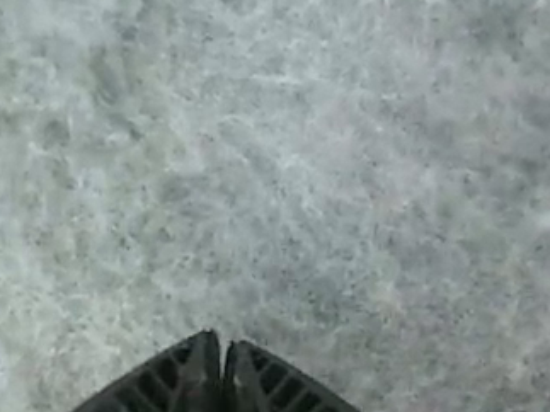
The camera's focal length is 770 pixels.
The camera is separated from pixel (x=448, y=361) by 15.2 cm.
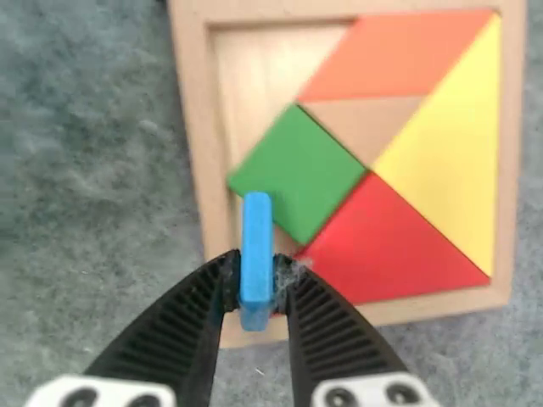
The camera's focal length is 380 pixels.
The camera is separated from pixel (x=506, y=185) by 15.8 cm.
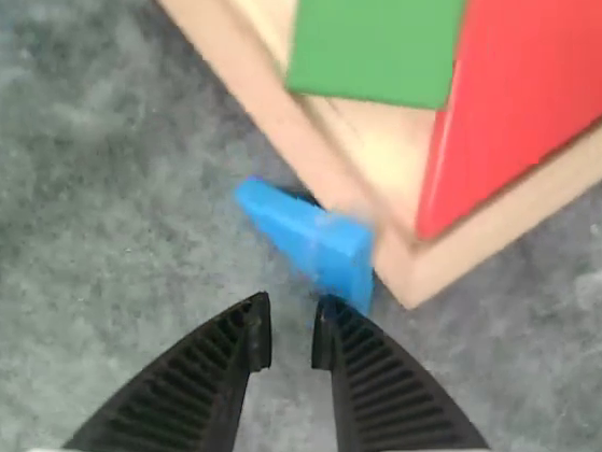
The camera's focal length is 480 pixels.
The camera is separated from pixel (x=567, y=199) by 12.1 cm.
